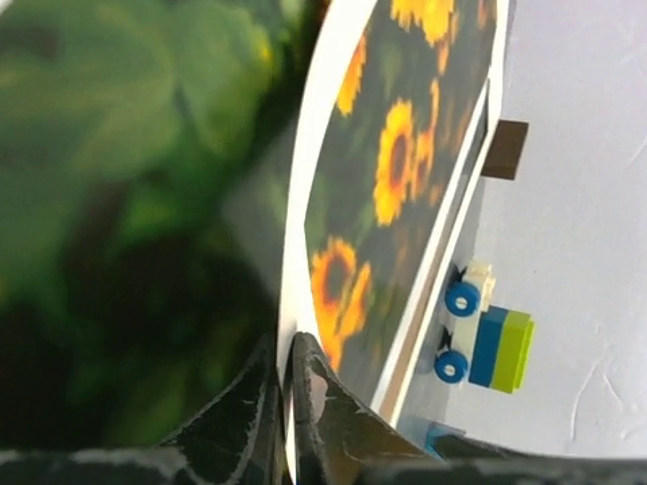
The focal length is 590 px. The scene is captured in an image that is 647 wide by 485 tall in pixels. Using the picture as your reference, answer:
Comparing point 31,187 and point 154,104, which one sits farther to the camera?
point 154,104

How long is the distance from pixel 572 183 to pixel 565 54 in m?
0.120

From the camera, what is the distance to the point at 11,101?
8.0 centimetres

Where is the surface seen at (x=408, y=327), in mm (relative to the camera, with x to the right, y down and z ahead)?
(51, 52, 356)

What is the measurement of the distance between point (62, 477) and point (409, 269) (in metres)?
0.306

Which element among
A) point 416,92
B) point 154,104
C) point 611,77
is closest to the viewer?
point 154,104

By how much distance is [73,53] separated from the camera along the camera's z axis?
0.290 ft

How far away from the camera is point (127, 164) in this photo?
0.104m

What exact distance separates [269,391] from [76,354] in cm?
3.4

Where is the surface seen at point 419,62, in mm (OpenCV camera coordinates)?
(42, -79, 265)

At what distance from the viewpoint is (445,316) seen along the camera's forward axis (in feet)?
1.663

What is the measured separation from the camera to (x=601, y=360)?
621 mm

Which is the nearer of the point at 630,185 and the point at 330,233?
the point at 330,233

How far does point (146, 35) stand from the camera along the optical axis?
0.337 ft

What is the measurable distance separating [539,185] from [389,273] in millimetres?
363

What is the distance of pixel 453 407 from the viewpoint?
0.702m

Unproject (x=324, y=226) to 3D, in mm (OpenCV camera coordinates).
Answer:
(0, -5, 198)

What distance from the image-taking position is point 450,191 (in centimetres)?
39.4

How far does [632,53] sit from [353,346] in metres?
0.437

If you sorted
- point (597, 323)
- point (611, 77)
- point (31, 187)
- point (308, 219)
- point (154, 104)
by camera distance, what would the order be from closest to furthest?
1. point (31, 187)
2. point (154, 104)
3. point (308, 219)
4. point (611, 77)
5. point (597, 323)

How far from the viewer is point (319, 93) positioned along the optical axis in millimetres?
174

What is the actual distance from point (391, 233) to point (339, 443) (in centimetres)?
20.6

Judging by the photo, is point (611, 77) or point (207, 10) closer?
point (207, 10)
